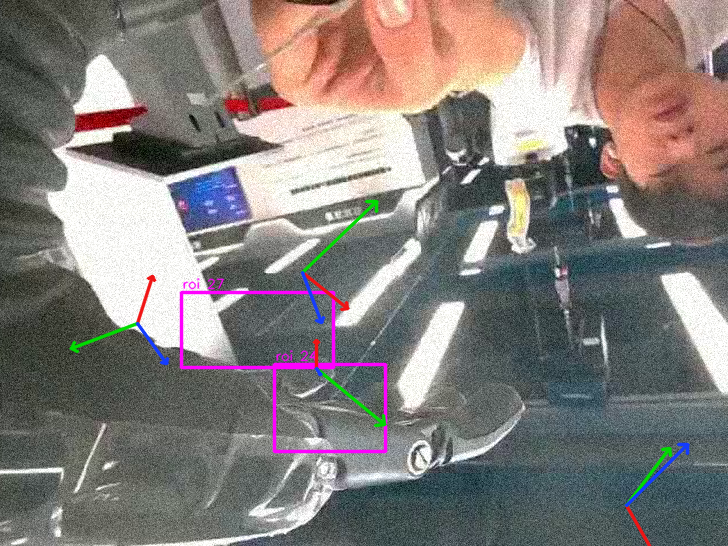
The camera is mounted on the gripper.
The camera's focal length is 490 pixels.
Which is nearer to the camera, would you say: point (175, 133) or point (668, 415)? Point (175, 133).
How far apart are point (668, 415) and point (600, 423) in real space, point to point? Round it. 0.3 metres.
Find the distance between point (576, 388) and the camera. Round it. 2.0 metres.
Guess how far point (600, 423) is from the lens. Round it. 2.1 metres.
